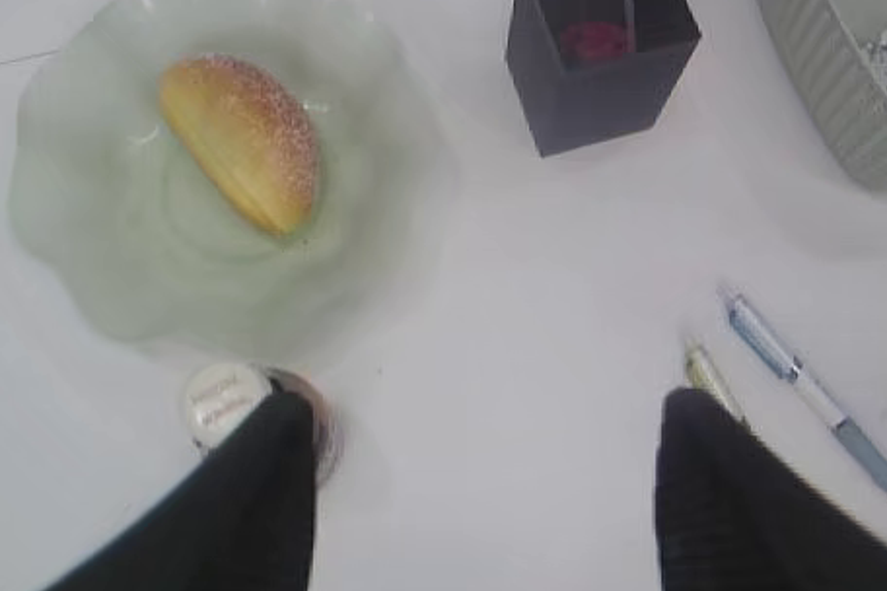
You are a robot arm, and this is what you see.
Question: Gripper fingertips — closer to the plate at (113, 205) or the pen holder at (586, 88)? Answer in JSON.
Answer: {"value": "pen holder"}

